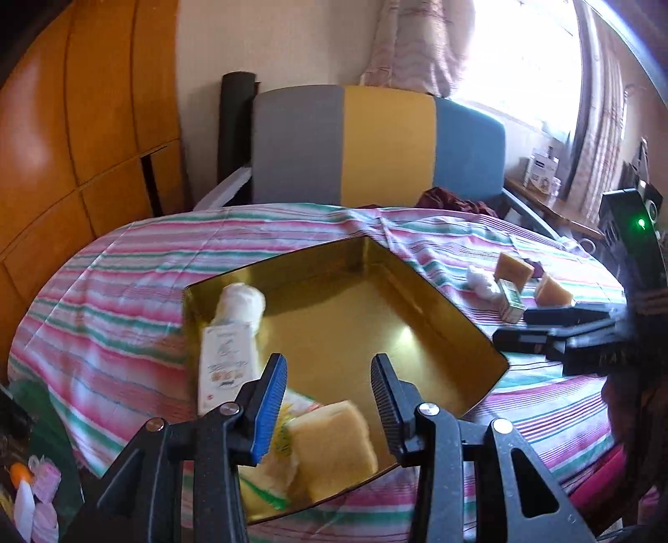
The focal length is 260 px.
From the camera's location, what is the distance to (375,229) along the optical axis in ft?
1.57

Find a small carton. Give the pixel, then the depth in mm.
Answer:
(510,298), 314 mm

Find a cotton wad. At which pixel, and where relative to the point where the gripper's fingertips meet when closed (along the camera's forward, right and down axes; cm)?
[480, 280], offset (21.3, 23.3, -5.2)

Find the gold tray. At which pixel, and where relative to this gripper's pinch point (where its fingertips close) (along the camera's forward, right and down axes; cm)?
(439, 316), offset (15.7, 13.3, -0.4)

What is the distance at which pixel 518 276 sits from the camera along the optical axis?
35.0 centimetres

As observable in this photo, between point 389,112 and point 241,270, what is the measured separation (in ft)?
3.01

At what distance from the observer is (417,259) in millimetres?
435

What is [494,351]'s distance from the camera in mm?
214

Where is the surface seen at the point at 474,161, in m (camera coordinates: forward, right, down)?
(0.872, 0.630, -0.561)

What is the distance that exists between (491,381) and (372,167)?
919 millimetres

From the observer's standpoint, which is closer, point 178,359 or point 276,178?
point 178,359

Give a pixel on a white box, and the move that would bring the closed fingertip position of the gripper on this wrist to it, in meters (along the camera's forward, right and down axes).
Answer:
(222,367), offset (0.075, -0.092, 0.032)

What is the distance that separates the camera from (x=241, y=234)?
48.3 cm

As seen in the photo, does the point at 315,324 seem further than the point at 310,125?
No

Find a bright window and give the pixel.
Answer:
(521,54)

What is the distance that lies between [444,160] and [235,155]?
899 mm

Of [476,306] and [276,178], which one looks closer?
[476,306]

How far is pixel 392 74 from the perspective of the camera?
2.672 feet

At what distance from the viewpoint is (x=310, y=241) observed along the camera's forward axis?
1.513ft

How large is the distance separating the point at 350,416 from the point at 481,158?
116.2 cm

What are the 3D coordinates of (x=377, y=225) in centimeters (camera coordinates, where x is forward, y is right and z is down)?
(49.5, 9.8, -13.2)

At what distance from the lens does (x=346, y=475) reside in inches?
5.93

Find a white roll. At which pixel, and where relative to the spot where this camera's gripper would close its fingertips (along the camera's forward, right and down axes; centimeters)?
(242, 303), offset (15.1, -9.7, -2.2)
